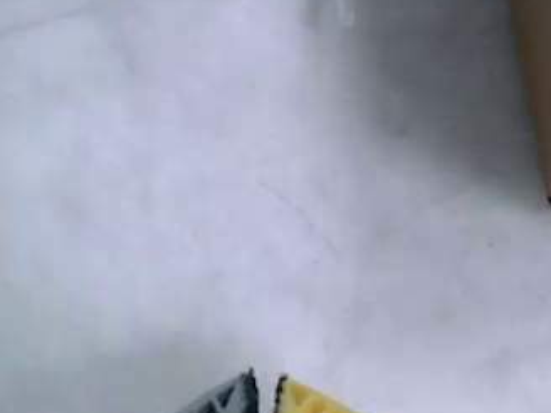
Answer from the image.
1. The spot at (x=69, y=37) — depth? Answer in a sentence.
Its depth is about 168 millimeters.
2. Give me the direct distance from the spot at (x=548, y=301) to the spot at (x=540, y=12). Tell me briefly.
Around 53 millimeters.
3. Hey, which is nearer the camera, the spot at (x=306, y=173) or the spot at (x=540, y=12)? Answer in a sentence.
The spot at (x=540, y=12) is closest.
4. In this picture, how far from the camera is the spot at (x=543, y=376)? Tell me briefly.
Maybe 139 millimeters.
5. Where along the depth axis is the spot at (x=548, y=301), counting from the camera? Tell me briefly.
Somewhere near 142 millimeters.
